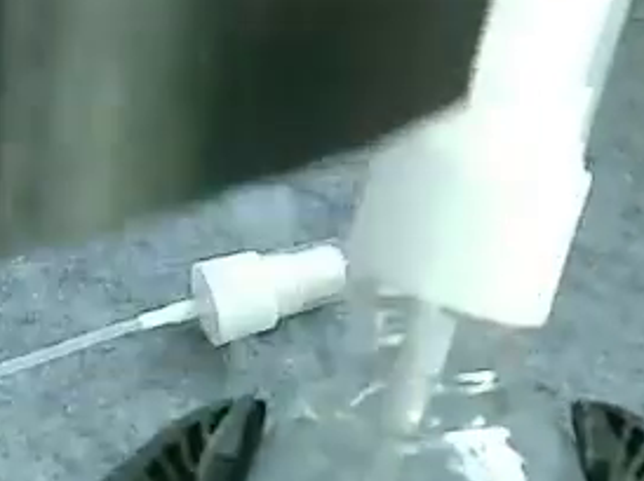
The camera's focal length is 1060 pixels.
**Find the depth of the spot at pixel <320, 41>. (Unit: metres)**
0.069 metres

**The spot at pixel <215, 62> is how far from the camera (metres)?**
0.062 metres

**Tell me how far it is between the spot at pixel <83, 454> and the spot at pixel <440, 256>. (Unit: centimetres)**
18.9 centimetres

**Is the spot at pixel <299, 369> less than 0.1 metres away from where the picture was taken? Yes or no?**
No

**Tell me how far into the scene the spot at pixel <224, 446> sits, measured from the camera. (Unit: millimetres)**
110 millimetres

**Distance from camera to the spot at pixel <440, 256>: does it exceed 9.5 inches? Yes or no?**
No

